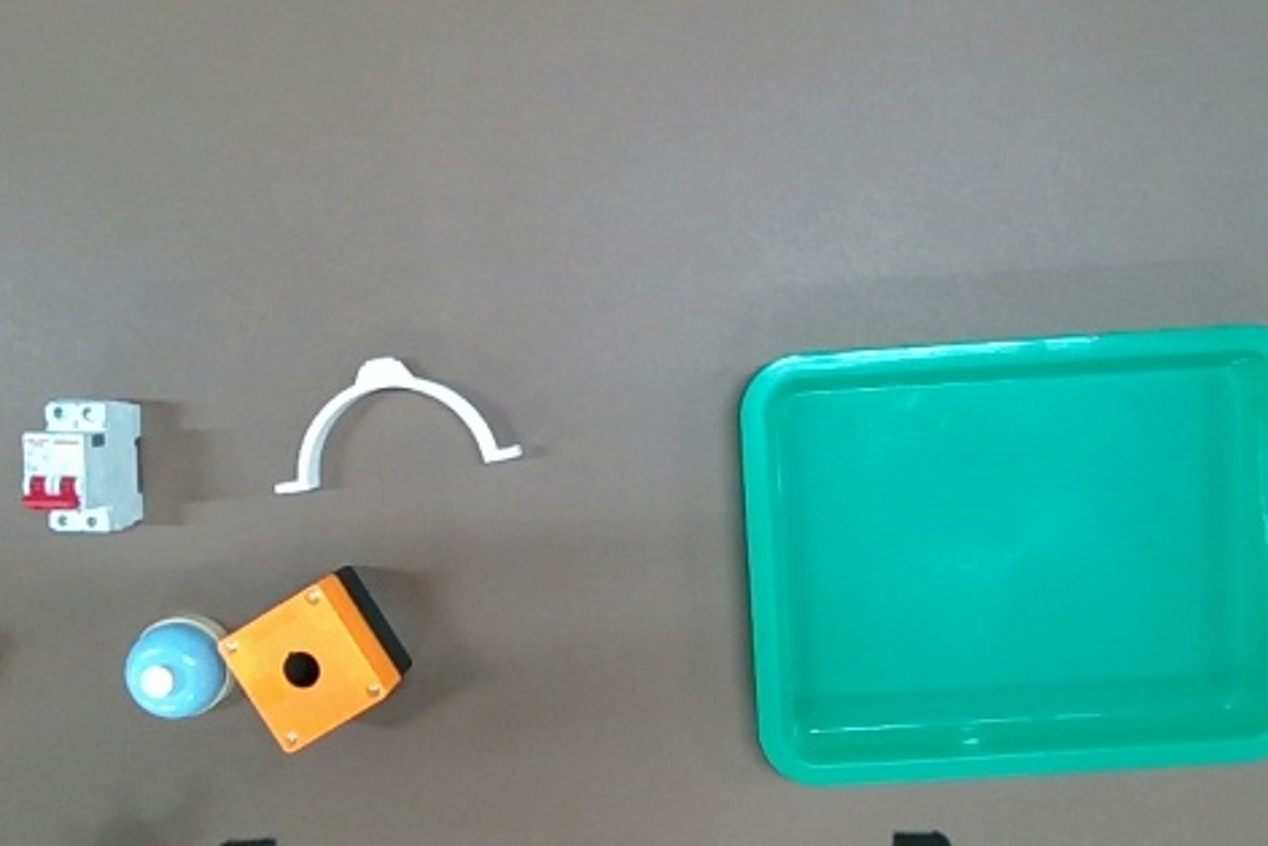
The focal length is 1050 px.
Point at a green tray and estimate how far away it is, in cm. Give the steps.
Location: (1027, 550)
Edges: (1020, 341), (1045, 774)
Apparent size = √((1045 - 1020)² + (774 - 341)²) = 434 px
Real size ≈ 26.3 cm
Distance = focal length · real size / apparent size = 1050 · 26.3 / 434 = 63.6 cm
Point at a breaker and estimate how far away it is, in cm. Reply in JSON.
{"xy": [76, 467], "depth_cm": 59.2}
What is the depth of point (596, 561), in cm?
65.3
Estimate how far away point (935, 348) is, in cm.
60.9
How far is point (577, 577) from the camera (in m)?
0.65
